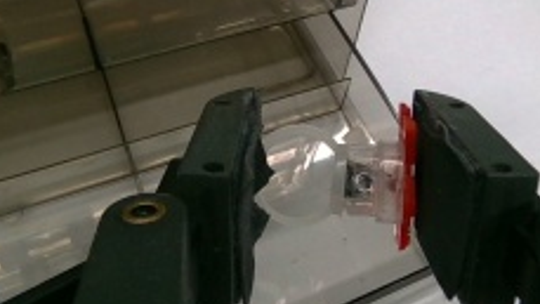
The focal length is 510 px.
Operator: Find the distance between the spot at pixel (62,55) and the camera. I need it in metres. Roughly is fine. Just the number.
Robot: 0.13
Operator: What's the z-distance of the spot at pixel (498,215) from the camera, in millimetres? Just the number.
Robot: 77
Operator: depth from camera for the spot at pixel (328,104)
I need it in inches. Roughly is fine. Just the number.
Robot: 7
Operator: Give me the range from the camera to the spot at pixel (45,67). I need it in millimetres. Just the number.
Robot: 130
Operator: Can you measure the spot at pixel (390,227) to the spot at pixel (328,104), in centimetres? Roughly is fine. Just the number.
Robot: 5
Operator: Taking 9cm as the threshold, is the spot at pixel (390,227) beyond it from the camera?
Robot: yes
